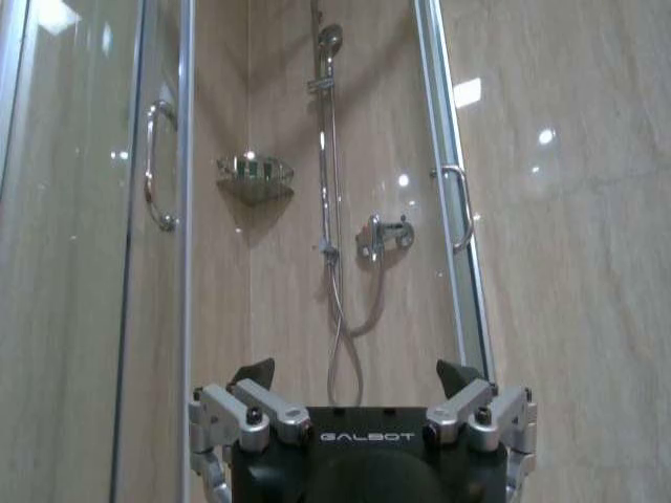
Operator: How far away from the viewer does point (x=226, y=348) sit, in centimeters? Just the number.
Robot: 121.2
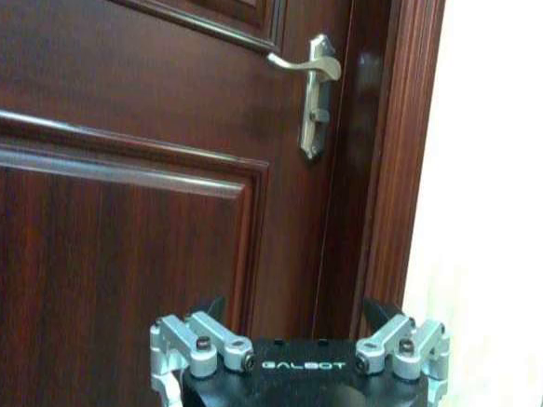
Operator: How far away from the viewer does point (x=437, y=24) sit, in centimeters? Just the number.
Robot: 43.7
